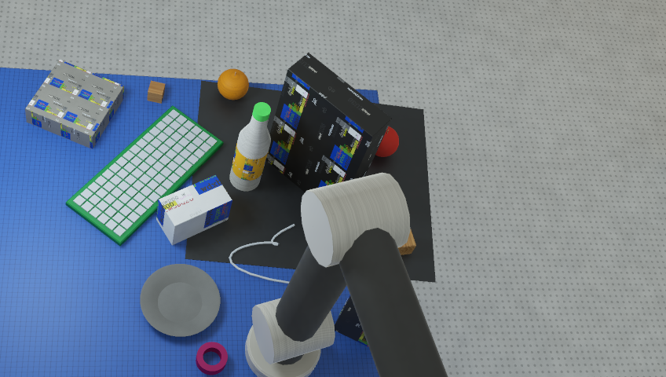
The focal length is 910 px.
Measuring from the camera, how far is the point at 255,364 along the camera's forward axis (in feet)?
5.12

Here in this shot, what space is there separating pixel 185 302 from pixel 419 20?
176.9 centimetres

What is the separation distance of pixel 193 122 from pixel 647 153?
1788 mm

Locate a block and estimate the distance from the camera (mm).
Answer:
(155,92), 1811 mm

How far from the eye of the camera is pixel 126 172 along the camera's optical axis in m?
1.72

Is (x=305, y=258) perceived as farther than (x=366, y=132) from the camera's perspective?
No

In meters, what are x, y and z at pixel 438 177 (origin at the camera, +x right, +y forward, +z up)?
(0.323, 2.783, 0.035)

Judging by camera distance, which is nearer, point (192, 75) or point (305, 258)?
point (305, 258)

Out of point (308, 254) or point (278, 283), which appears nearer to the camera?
point (308, 254)

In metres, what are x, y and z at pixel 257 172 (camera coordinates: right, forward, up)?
(-0.142, 1.724, 0.030)

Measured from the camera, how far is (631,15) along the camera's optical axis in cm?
335.3

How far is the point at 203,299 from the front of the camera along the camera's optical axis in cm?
163.0

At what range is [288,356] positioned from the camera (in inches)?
58.56

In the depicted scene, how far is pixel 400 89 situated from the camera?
292.9cm

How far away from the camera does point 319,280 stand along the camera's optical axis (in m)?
1.26

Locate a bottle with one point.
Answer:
(251, 150)

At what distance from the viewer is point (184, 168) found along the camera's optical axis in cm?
175.0

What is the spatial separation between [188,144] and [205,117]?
0.09 m

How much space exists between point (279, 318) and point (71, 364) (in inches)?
14.70
